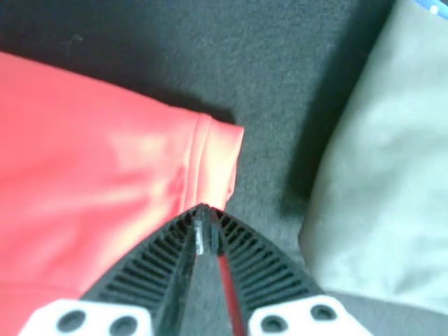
farther one between the spot at [329, 316] and the folded grey-green shirt at [378, 175]:
the folded grey-green shirt at [378, 175]
the spot at [148, 253] distance from viewpoint:
97 mm
the red shirt at [84, 161] depth:
183 mm
